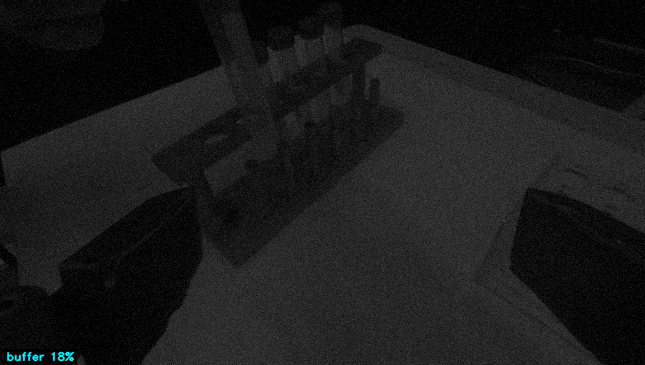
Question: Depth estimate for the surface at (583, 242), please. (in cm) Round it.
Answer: 7 cm.

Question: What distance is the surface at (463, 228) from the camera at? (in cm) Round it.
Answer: 27 cm.

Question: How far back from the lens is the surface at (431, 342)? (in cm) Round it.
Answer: 21 cm.

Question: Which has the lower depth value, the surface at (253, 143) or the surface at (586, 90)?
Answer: The surface at (253, 143).

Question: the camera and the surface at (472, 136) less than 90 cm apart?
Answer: Yes.

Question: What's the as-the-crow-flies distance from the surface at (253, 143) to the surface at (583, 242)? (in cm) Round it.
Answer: 34 cm.

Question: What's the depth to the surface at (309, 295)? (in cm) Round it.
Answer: 24 cm.

